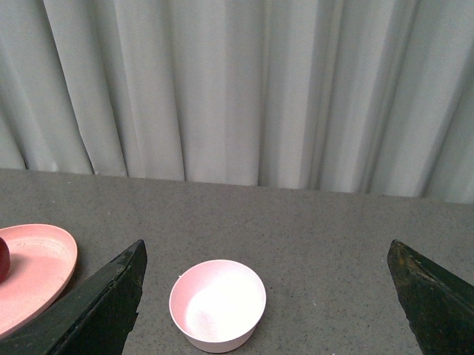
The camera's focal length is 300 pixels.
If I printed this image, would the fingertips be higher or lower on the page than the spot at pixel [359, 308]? higher
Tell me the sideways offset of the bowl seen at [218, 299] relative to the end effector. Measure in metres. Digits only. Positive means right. -0.036
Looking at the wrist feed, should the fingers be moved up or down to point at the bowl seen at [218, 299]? down
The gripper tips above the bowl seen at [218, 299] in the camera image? yes
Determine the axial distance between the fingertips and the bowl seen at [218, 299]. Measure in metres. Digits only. 0.205
